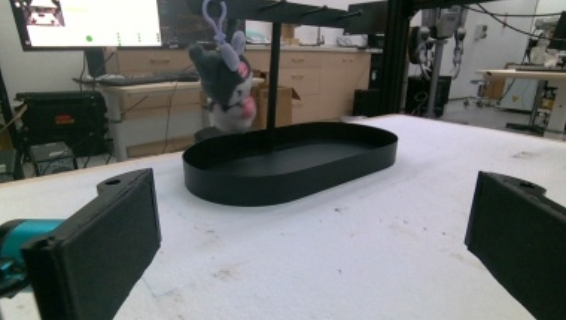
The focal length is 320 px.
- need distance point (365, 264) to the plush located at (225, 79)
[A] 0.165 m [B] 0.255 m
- B
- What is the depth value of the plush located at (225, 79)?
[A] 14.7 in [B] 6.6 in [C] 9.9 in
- A
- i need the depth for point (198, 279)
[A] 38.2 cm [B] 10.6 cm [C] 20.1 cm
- C
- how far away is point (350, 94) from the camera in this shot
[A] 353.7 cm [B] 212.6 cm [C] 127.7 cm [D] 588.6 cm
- A
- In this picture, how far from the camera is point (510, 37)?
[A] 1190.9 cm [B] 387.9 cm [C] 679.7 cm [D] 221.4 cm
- B
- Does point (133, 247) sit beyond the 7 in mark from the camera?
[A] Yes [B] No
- B
